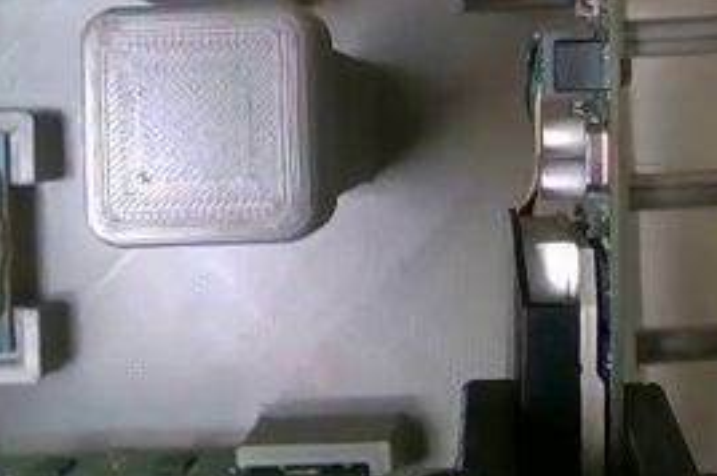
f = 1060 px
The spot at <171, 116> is 5.6 inches above the table.
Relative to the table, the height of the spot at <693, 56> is 0.0 inches.
